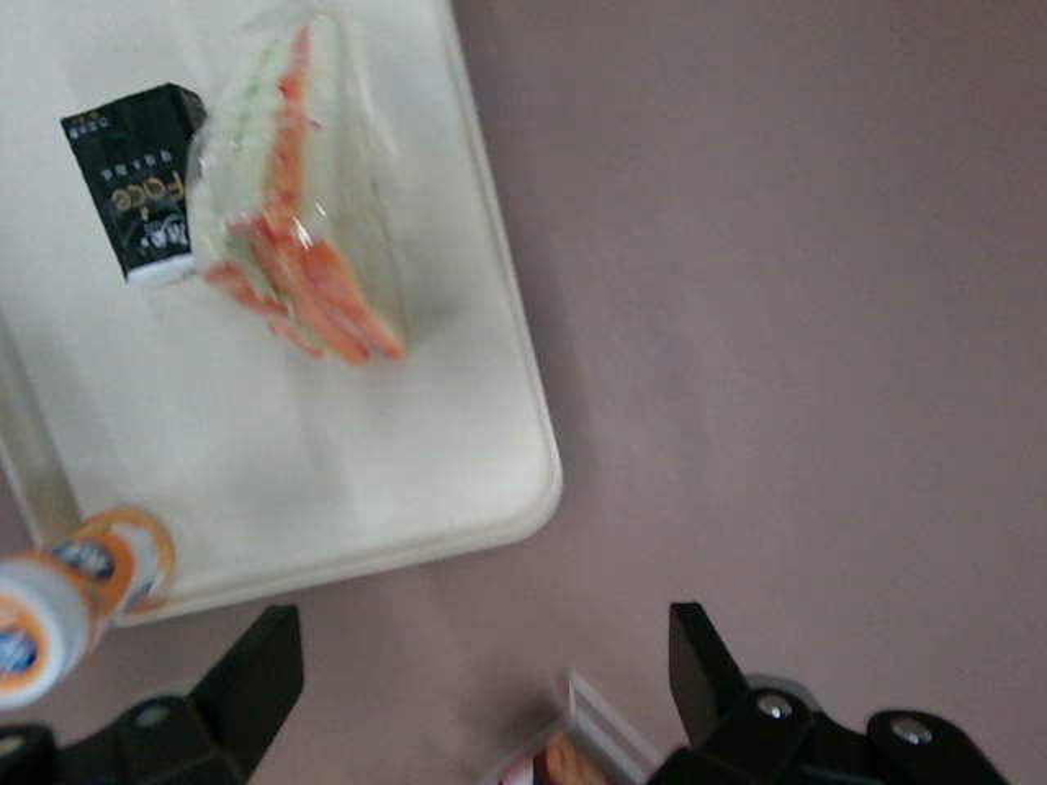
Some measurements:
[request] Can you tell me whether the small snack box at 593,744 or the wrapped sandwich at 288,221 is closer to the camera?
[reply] the wrapped sandwich
